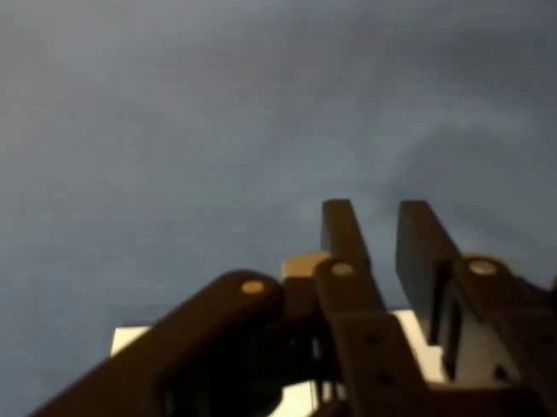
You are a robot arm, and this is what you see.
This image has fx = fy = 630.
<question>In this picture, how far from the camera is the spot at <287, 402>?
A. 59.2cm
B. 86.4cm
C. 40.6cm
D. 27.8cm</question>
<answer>D</answer>
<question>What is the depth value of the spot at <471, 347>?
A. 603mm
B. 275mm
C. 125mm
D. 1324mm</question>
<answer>C</answer>
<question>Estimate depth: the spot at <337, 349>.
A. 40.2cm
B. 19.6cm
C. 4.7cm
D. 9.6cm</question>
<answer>D</answer>
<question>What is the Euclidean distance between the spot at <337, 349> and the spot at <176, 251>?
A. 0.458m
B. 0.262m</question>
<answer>B</answer>
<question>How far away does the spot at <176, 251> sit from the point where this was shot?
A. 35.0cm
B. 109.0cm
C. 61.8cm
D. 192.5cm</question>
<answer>A</answer>
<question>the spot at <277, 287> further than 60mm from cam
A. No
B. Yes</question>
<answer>B</answer>
